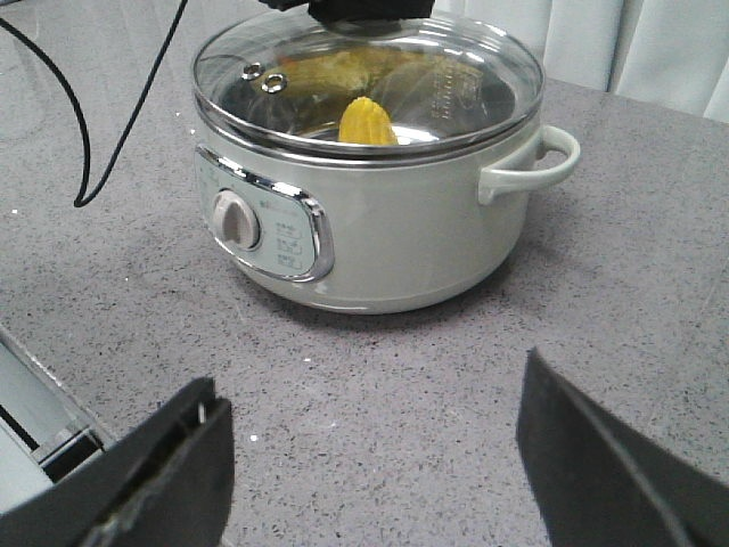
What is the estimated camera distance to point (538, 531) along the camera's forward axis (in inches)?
11.41

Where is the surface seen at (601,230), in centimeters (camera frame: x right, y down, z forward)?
(20.5, -2.5, 48.0)

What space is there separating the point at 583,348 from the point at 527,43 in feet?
1.545

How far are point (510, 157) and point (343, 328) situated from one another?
16.3 cm

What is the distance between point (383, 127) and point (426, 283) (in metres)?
0.140

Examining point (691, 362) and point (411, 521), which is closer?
point (411, 521)

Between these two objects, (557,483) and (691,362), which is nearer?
(557,483)

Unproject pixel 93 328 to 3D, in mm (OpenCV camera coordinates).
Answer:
(-192, 49, 406)

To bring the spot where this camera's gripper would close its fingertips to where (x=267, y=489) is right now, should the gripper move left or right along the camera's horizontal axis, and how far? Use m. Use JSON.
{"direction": "left", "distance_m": 0.055}

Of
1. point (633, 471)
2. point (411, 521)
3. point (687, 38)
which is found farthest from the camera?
point (687, 38)

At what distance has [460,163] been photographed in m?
0.318

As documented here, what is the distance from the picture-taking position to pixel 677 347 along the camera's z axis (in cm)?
38.1

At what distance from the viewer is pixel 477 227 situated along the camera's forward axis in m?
0.354

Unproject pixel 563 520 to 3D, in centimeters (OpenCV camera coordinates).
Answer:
(3.4, 4.3, 9.5)

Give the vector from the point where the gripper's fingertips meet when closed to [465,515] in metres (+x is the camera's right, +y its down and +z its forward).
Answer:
(0.052, 0.102, 0.180)

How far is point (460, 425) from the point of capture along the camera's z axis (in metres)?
0.338

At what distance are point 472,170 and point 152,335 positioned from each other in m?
0.249

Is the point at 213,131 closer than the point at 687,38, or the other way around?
the point at 213,131

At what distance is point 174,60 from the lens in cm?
79.8

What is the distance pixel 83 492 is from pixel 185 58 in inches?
32.49

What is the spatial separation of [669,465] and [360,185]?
248 millimetres

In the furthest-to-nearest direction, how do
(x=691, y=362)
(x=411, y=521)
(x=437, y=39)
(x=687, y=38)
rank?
(x=687, y=38) → (x=437, y=39) → (x=691, y=362) → (x=411, y=521)

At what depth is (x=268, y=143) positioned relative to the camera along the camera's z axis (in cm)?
31.9

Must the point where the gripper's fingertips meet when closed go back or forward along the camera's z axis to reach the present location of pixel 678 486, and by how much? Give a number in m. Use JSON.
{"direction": "back", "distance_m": 0.045}

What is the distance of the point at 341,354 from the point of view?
381 millimetres

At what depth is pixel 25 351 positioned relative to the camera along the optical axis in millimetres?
393

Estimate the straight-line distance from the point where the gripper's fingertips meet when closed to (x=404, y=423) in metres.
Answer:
0.234
